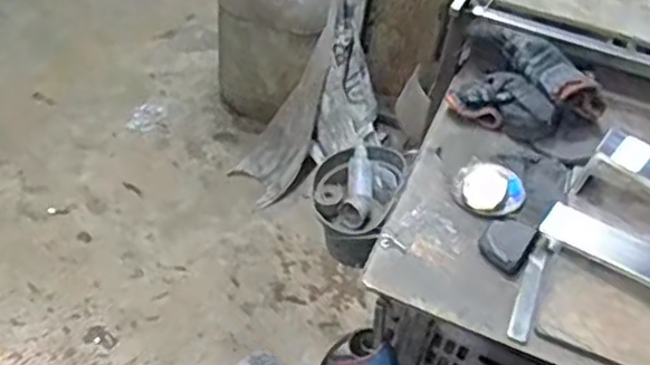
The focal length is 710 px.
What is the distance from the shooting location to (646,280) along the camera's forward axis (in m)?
0.747

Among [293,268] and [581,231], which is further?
[293,268]

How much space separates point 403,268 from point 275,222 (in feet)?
3.018

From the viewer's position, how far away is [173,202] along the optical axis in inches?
65.17

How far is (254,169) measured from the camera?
170.9cm

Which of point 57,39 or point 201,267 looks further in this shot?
point 57,39

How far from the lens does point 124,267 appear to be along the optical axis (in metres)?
1.508

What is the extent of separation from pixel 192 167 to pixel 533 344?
1.166 metres

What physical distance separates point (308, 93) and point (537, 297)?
0.971 meters

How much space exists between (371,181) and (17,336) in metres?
0.858

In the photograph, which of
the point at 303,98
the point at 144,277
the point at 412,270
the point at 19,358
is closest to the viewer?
the point at 412,270

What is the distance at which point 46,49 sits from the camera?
2133mm

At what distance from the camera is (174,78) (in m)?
1.956

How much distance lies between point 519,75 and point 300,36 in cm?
76.0

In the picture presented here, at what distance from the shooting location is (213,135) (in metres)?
1.806

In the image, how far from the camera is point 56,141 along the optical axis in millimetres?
1741

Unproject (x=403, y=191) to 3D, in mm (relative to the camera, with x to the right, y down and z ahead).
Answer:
(93, 11, 833)

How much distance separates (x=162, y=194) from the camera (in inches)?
65.50

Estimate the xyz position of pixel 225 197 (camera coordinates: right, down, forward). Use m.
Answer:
(-0.237, 0.034, 1.684)

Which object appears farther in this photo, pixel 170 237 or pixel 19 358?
pixel 170 237

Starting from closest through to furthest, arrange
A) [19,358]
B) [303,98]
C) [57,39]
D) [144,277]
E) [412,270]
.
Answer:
[412,270] → [19,358] → [144,277] → [303,98] → [57,39]

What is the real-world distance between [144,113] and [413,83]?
36.41 inches

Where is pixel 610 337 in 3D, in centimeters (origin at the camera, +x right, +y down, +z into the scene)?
(29.2, 15.9, 72.3)
